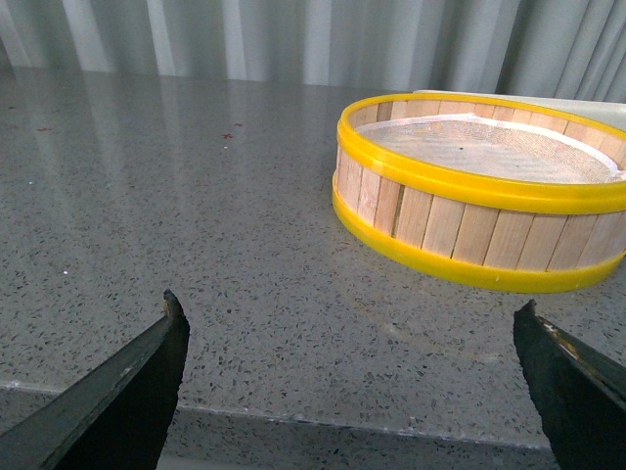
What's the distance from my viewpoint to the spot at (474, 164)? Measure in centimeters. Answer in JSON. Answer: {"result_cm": 32.8}
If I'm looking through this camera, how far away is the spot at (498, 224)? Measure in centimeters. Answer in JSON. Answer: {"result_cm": 21.0}
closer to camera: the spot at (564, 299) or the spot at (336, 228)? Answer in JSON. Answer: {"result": "spot at (564, 299)"}
